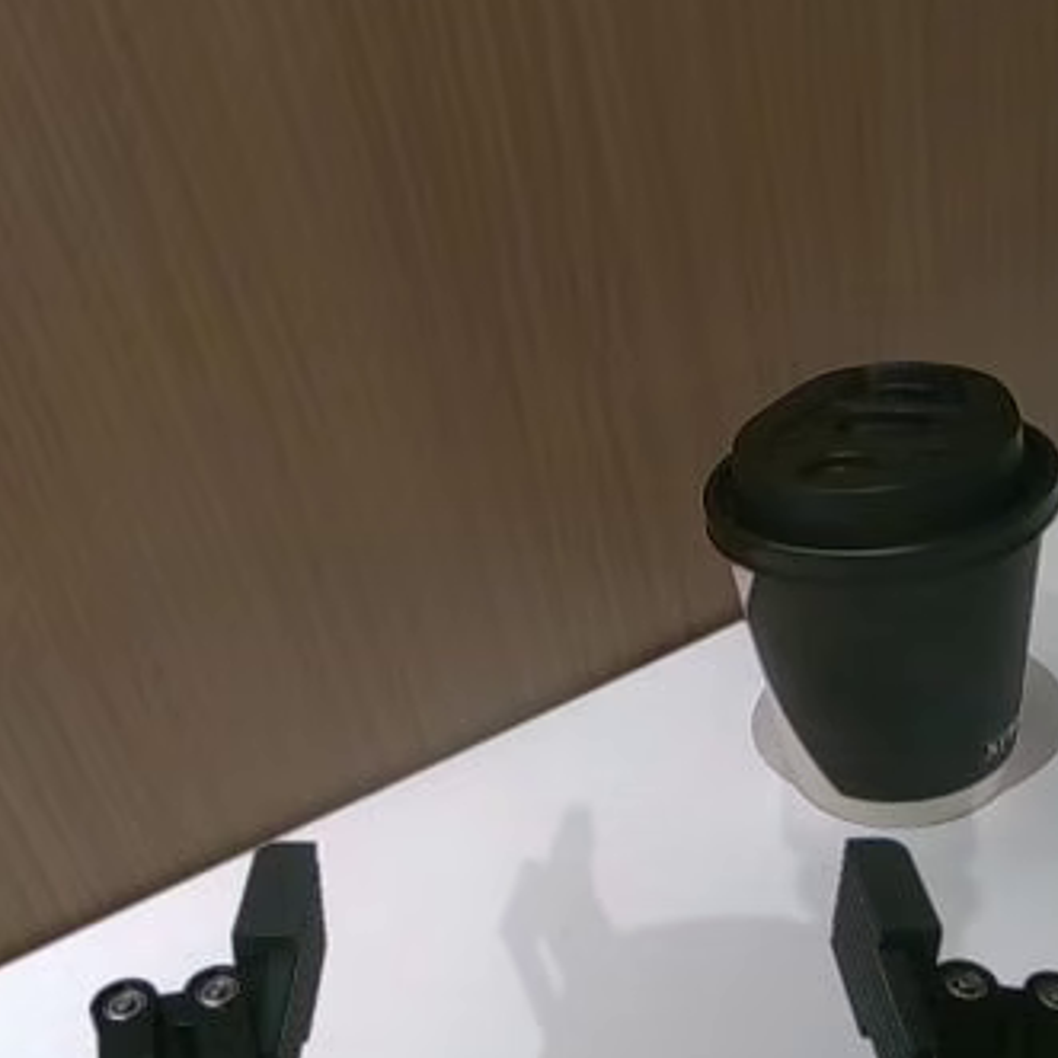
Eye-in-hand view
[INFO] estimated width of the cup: 7.8 centimetres
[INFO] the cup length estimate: 11.5 centimetres
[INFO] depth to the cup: 29.1 centimetres
